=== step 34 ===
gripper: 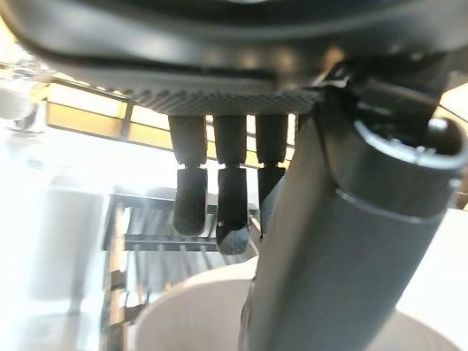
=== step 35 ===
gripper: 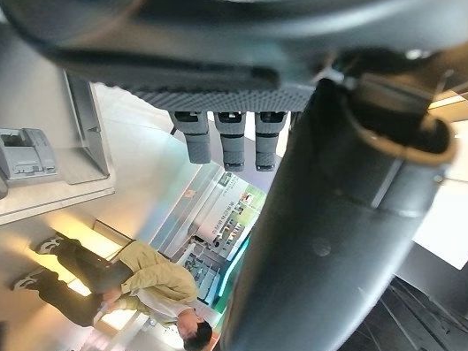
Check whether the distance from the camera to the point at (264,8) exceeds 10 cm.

No

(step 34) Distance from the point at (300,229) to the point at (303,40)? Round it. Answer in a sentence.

They're about 4 cm apart.

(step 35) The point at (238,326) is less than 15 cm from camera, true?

Yes

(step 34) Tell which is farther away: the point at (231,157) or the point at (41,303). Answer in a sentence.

The point at (41,303) sits farther back.

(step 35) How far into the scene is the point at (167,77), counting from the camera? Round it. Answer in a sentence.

It's roughly 7 cm from the lens.

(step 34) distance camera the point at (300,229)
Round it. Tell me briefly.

Depth: 6 cm.

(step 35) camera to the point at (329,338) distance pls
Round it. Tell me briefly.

Close to 7 cm.

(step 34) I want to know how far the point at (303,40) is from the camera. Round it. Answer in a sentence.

Its depth is about 4 cm.

